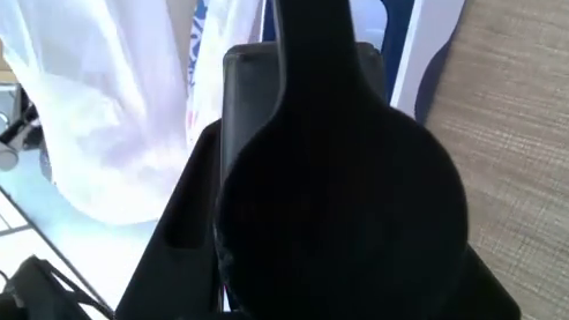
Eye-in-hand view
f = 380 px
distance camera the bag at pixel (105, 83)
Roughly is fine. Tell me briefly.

Looks like 10 in.

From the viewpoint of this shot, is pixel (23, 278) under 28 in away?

yes

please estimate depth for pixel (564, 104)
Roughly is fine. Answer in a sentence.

It's 8 in away.

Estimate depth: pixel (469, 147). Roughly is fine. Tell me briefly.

Somewhere near 9 in.

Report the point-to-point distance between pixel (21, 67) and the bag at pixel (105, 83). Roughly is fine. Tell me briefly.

Somewhere around 2 in.

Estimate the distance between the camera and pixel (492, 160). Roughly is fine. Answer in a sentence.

That's 9 in.

